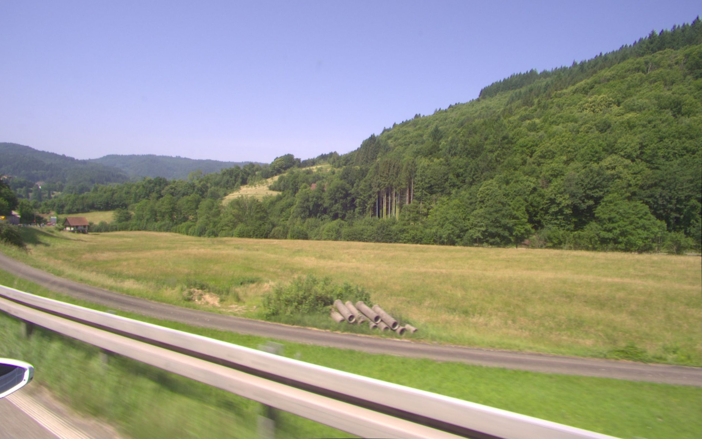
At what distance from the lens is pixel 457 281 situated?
161ft

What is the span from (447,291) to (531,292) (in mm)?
9809

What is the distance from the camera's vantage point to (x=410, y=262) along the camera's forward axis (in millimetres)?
70760

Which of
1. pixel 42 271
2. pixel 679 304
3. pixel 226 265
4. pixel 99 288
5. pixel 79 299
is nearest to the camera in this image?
pixel 79 299

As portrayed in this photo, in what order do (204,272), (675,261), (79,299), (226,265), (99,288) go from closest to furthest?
(79,299), (99,288), (204,272), (226,265), (675,261)

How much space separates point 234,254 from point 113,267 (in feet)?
69.9

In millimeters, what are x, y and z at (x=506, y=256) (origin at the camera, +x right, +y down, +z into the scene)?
(34341, 6499, 79300)

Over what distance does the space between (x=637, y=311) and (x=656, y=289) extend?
9.51m

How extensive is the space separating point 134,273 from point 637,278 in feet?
256

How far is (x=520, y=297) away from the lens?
41890mm

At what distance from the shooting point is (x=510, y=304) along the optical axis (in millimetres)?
40271

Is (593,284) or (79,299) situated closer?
(79,299)

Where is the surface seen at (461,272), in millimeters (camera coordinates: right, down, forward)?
(17181, 6869, 55759)

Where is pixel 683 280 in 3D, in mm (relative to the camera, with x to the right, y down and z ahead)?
(50676, 7958, 54774)

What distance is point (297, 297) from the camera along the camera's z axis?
27707 mm

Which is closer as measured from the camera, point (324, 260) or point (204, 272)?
point (204, 272)

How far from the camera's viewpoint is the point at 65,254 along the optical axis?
78161 mm

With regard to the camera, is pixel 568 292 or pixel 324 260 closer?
pixel 568 292

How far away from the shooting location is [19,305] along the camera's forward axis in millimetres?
4218

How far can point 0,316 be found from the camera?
501 centimetres

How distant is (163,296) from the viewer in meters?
29.3

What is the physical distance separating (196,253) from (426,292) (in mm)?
53564

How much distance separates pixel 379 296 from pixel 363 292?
13689 millimetres
